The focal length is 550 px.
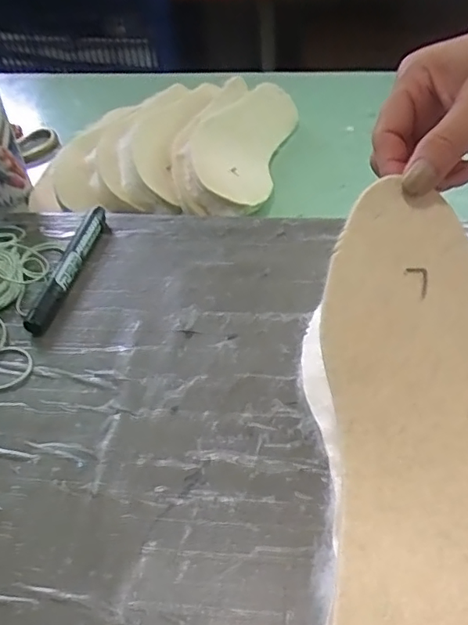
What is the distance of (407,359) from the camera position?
28.8cm

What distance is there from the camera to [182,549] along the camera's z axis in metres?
0.294

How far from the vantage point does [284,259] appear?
467 mm

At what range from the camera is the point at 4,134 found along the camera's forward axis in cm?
58.2

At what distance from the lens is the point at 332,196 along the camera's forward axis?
2.069 feet

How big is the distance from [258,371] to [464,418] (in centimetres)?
14.5

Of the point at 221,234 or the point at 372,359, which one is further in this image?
the point at 221,234

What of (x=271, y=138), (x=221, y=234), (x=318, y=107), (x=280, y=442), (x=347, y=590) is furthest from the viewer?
(x=318, y=107)

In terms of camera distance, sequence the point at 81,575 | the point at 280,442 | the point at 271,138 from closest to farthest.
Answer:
the point at 81,575, the point at 280,442, the point at 271,138

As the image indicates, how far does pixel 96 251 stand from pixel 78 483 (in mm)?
225

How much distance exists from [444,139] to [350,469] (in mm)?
180

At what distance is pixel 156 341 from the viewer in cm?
41.2

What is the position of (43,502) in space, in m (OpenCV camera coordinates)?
(-0.114, 0.114, 0.323)

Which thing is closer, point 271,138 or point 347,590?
point 347,590

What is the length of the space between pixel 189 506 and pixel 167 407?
7.8 cm

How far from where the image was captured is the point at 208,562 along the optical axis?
0.946 ft

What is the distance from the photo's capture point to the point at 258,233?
489 millimetres

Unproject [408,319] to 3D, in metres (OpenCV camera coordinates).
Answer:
(0.093, 0.004, 0.295)

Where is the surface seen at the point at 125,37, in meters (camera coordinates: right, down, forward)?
(-0.281, -0.705, 1.558)

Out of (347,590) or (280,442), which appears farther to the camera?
(280,442)

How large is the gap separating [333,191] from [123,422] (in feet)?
1.283

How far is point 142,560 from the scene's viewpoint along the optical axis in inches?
11.41

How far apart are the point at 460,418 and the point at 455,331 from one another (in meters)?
0.047
